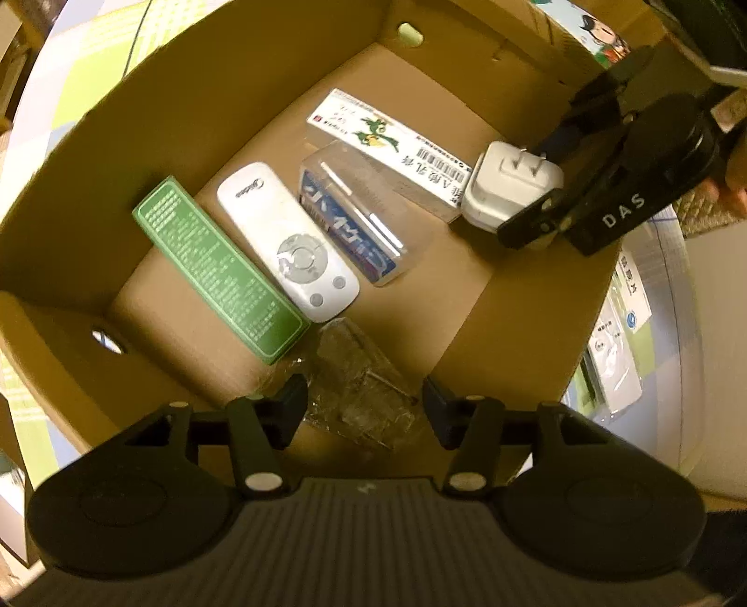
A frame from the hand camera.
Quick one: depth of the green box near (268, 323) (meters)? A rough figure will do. Depth: 0.16 m.
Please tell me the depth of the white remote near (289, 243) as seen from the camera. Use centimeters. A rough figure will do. About 21 cm from the camera.
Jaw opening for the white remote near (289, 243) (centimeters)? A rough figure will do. The white remote near (289, 243): about 4 cm.
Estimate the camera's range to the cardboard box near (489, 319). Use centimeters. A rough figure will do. The camera is 21 cm from the cardboard box near (489, 319).
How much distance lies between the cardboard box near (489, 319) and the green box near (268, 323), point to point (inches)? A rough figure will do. I get 5 in.
